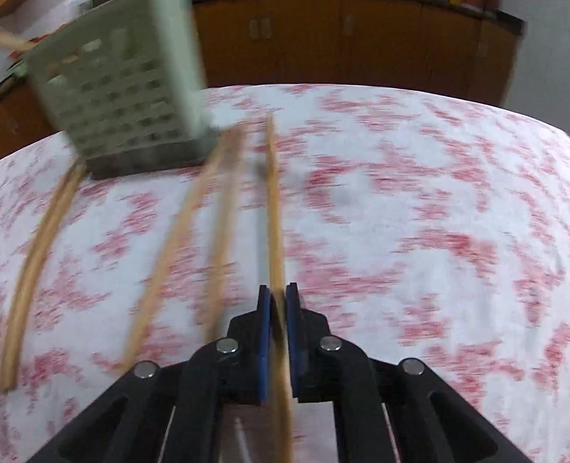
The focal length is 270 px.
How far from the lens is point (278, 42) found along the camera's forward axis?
1012 millimetres

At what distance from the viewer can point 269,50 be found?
104.6cm

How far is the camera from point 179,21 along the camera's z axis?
123mm

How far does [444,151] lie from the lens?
0.200m

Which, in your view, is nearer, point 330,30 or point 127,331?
point 127,331

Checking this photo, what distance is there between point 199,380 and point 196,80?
0.195 meters

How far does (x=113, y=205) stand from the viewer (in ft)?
0.575

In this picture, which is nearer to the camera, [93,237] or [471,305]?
[471,305]

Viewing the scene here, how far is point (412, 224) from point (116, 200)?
0.700 ft

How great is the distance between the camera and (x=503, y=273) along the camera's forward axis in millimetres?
126

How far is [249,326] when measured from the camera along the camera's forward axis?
0.092 metres

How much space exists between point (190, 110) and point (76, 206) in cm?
13.2

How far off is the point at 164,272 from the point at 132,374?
0.084 m

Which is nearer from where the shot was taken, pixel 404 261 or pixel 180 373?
pixel 180 373

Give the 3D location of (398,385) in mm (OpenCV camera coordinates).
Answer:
(34, 46, 64)

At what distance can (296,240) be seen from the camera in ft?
0.493

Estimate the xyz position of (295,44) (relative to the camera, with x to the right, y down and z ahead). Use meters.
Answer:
(0.053, -0.874, 1.024)

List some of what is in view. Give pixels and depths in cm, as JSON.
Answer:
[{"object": "single chopstick", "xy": [274, 214], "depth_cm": 15.9}, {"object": "cloth", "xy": [453, 249], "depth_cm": 14.1}, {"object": "utensil holder", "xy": [122, 92], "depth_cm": 13.7}]
